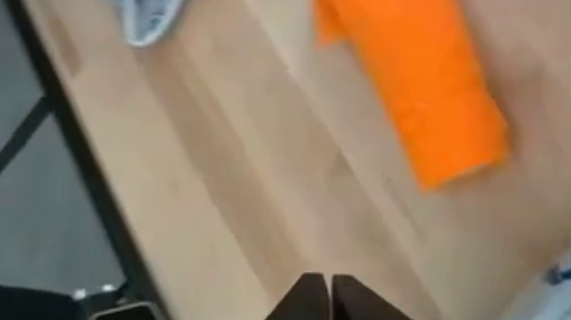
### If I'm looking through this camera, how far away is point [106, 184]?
Its depth is about 35.6 cm.

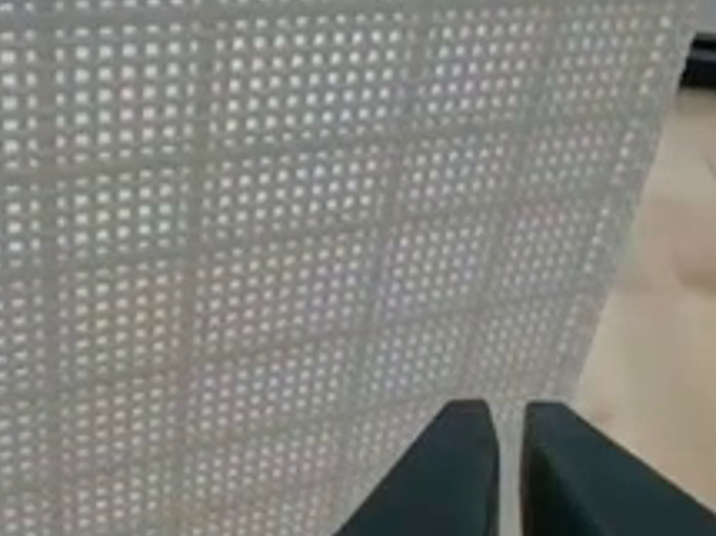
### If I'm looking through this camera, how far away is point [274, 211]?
Its depth is about 17.7 cm.

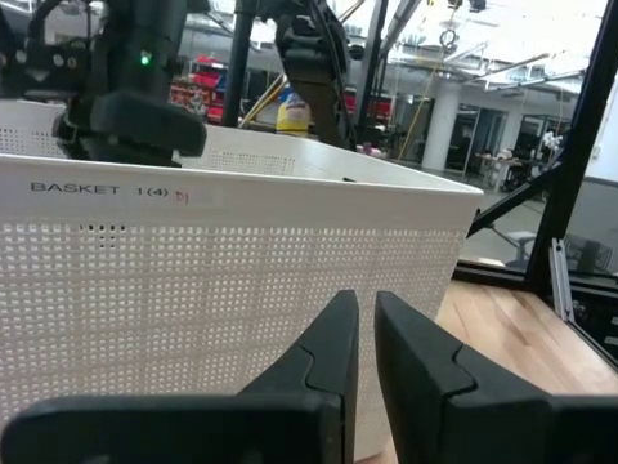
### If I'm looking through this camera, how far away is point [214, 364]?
Its depth is about 19.1 cm.

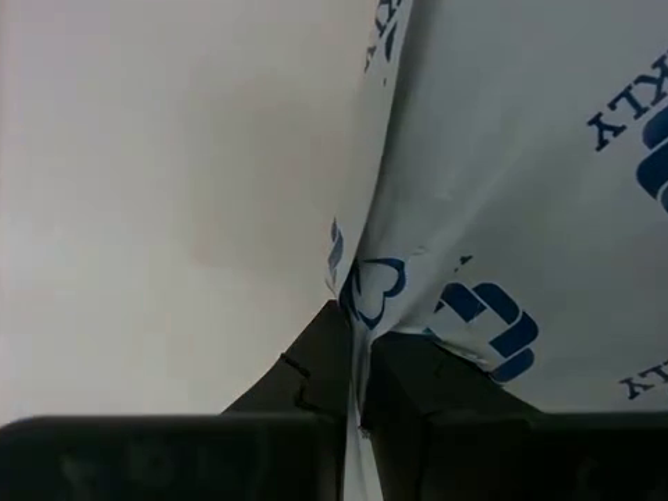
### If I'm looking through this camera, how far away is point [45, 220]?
Its depth is about 17.7 cm.

